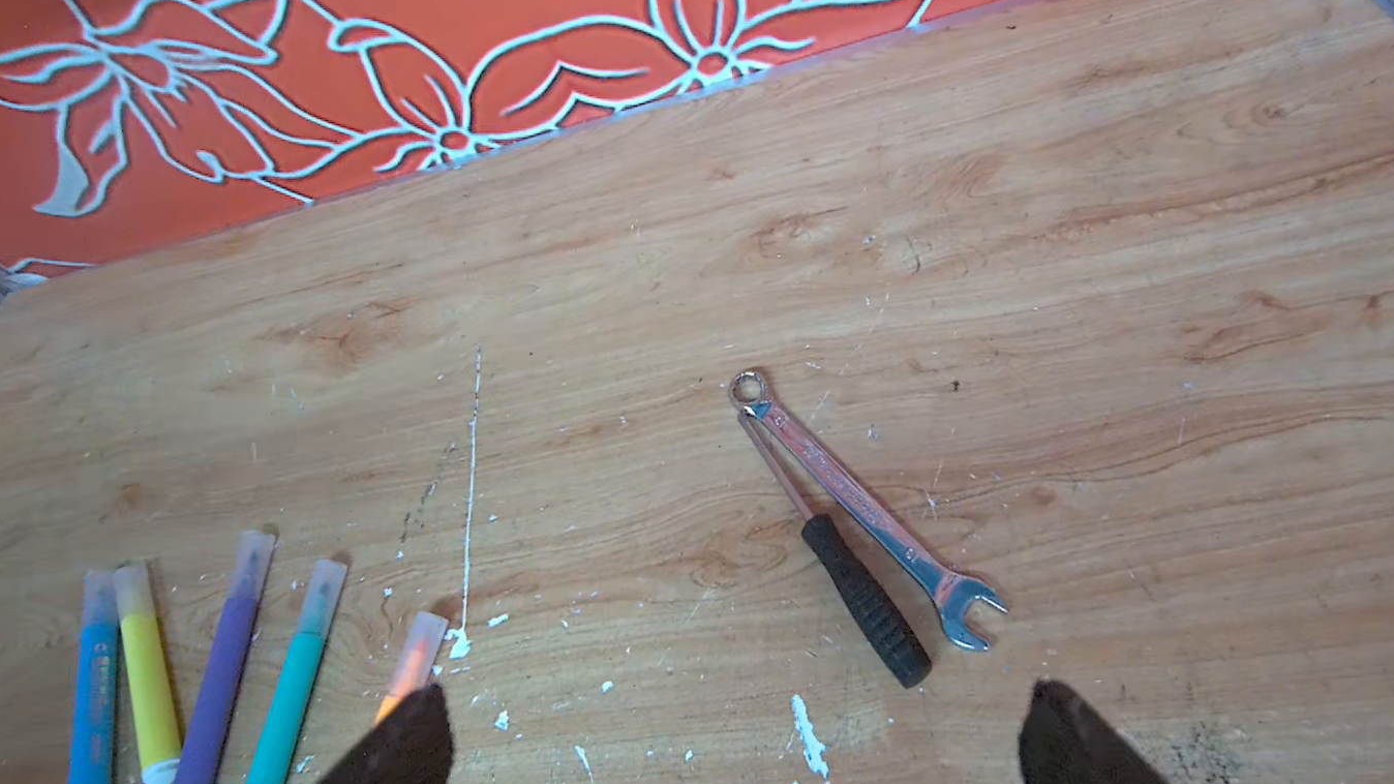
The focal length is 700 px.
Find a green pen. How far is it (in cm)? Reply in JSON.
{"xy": [329, 573], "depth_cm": 37.2}
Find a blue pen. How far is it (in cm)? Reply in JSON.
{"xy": [101, 608], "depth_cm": 39.8}
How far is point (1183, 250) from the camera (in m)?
0.349
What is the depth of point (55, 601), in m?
0.424
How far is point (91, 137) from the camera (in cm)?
57.8
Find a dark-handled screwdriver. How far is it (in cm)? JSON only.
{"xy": [874, 612], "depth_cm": 27.6}
